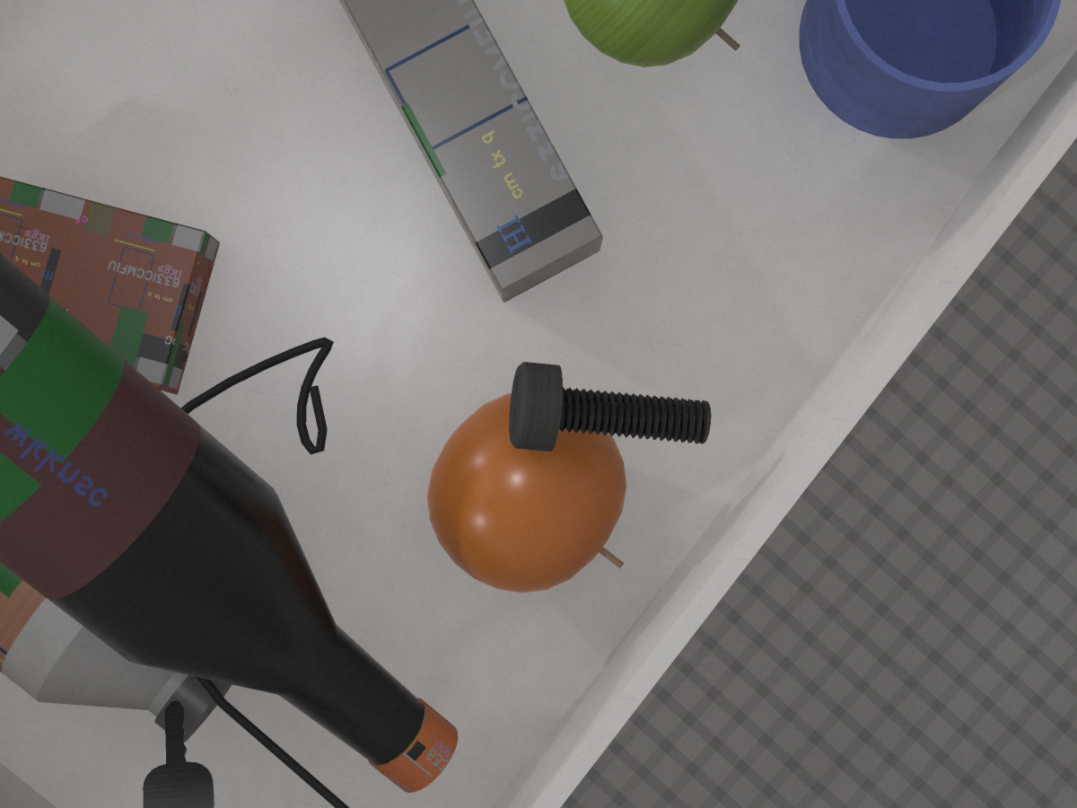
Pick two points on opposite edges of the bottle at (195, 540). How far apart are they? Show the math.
True span ≈ 7.4 cm
Endpoints: (107, 644), (254, 473)
Apparent span = √((254 - 107)² + (644 - 473)²) = 225 px
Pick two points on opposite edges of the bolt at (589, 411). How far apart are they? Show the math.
True span ≈ 7.1 cm
Endpoints: (510, 404), (710, 422)
Apparent span = √((710 - 510)² + (422 - 404)²) = 201 px
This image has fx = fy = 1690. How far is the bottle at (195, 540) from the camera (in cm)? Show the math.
Distance = focal length × true span / apparent span = 1690 × 7.4 / 225 = 55.6 cm
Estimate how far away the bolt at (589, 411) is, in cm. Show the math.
Distance = focal length × true span / apparent span = 1690 × 7.1 / 201 = 59.7 cm
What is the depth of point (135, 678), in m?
0.61
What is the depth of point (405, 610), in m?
0.67
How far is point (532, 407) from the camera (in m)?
0.57
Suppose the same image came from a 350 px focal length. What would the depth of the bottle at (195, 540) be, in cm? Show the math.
Distance = focal length × true span / apparent span = 350 × 7.4 / 225 = 11.5 cm
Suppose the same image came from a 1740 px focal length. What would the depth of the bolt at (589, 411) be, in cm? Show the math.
Distance = focal length × true span / apparent span = 1740 × 7.1 / 201 = 61.5 cm
